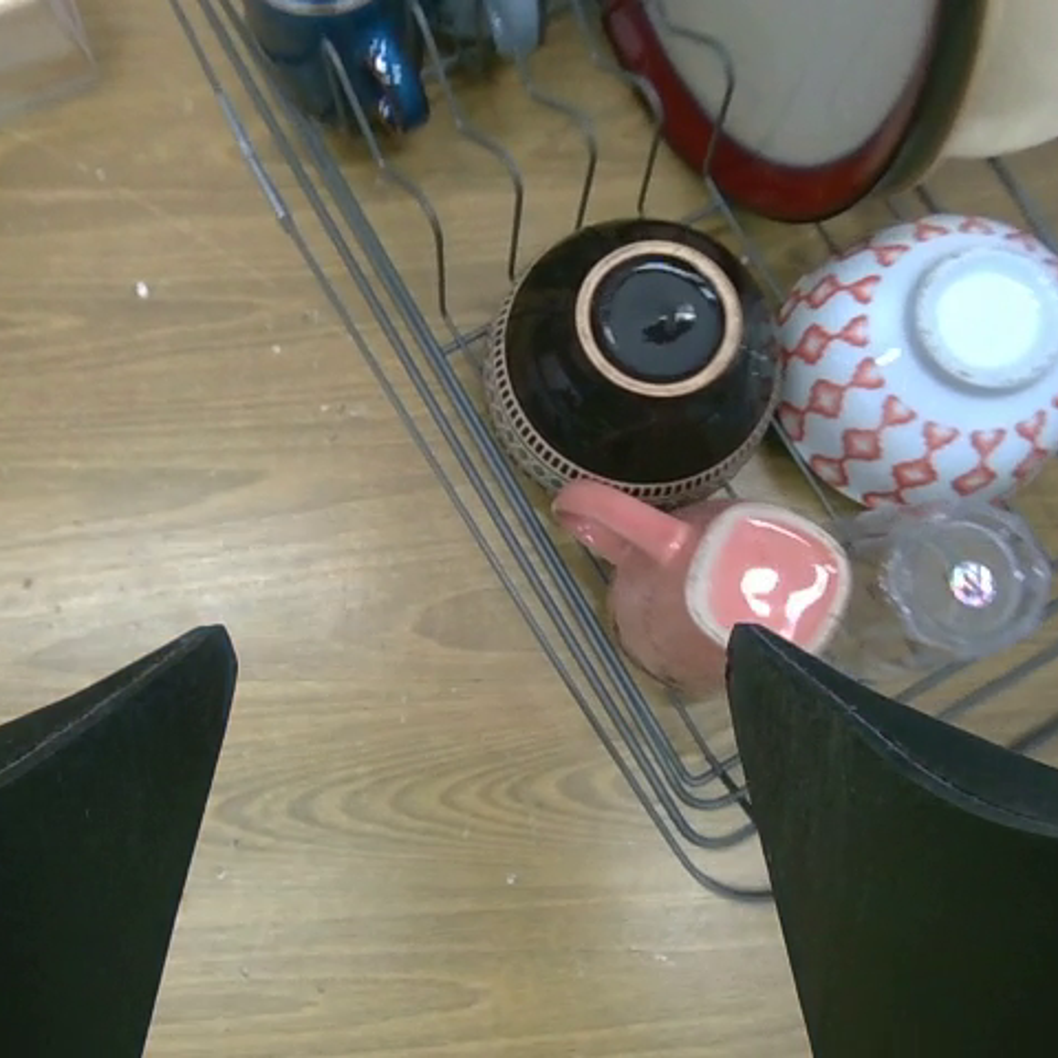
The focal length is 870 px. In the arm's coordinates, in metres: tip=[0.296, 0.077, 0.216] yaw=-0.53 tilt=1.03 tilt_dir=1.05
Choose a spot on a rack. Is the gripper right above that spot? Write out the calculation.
Rack: at (413, 230)
Where the gripper would land: (509, 660)
Offset right in the image ~ -0.039 m
Offset up in the image ~ 0.183 m
Image right, in the arm's axes = (cos(yaw), sin(yaw)) = (cos(-0.53), sin(-0.53)) = (0.863, -0.506)
Image up, in the arm's axes = (-sin(yaw), cos(yaw)) = (0.506, 0.863)
Move = offset right * image right + offset up * image up = -0.039 * (0.863, -0.506) + 0.183 * (0.506, 0.863) = (0.059, 0.178) m
Target = tip + move = (0.296, 0.077) + (0.059, 0.178) = (0.355, 0.255) m
Distance to move = sqrt(0.059**2 + 0.178**2) = 0.188 m
Lined up (within 0.02 m)? 0.188 >= 0.02, so no
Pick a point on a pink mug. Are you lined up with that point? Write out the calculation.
Pink mug: at (708, 567)
Where the gripper would land: (509, 660)
Offset right in the image ~ 0.059 m
Offset up in the image ~ 0.024 m
Image right, in the arm's axes = (cos(yaw), sin(yaw)) = (cos(-0.53), sin(-0.53)) = (0.863, -0.506)
Image up, in the arm's axes = (-sin(yaw), cos(yaw)) = (0.506, 0.863)
Move = offset right * image right + offset up * image up = 0.059 * (0.863, -0.506) + 0.024 * (0.506, 0.863) = (0.063, -0.009) m
Target = tip + move = (0.296, 0.077) + (0.063, -0.009) = (0.359, 0.068) m
Distance to move = sqrt(0.063**2 + (-0.009)**2) = 0.064 m
Lined up (within 0.02 m)? 0.064 >= 0.02, so no
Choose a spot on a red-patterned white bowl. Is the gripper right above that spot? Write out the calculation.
Red-patterned white bowl: at (942, 340)
Where the gripper would land: (509, 660)
Offset right in the image ~ 0.145 m
Offset up in the image ~ 0.100 m
Image right, in the arm's axes = (cos(yaw), sin(yaw)) = (cos(-0.53), sin(-0.53)) = (0.863, -0.506)
Image up, in the arm's axes = (-sin(yaw), cos(yaw)) = (0.506, 0.863)
Move = offset right * image right + offset up * image up = 0.145 * (0.863, -0.506) + 0.100 * (0.506, 0.863) = (0.176, 0.013) m
Target = tip + move = (0.296, 0.077) + (0.176, 0.013) = (0.472, 0.090) m
Distance to move = sqrt(0.176**2 + 0.013**2) = 0.176 m
Lined up (within 0.02 m)? 0.176 >= 0.02, so no
